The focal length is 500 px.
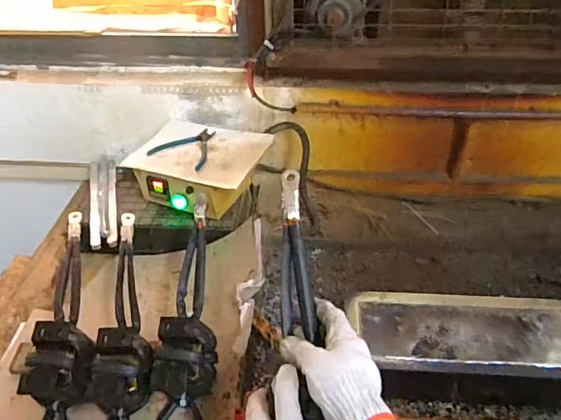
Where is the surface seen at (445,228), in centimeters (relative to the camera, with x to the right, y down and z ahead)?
(34.0, 3.9, 103.7)

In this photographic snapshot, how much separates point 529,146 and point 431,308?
536mm

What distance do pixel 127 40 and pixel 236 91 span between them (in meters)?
0.270

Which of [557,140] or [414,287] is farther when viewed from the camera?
[557,140]

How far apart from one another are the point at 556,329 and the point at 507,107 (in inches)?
19.97

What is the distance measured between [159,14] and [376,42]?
0.458 meters

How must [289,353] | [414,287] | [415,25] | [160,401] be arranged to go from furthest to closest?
[415,25]
[414,287]
[160,401]
[289,353]

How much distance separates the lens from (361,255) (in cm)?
95.7

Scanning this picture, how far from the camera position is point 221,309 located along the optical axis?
2.791 ft

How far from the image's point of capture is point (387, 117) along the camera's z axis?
1.069m

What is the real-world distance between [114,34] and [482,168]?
0.855 meters

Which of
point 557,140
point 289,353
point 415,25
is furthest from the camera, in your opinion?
point 557,140

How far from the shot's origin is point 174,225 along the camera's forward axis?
0.969 meters

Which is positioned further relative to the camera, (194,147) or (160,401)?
(194,147)

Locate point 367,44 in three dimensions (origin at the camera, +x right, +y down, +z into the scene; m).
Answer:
(0.180, -0.342, 1.033)

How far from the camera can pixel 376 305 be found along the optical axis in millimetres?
750

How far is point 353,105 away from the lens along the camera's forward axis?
3.461ft

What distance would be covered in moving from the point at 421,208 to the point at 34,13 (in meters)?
0.942

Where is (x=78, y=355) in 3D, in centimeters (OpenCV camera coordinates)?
(-28.8, 20.9, 71.7)

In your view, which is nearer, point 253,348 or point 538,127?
point 253,348

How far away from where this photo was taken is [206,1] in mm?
1029

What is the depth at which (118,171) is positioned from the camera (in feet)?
3.632

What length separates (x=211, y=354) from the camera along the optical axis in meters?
0.749
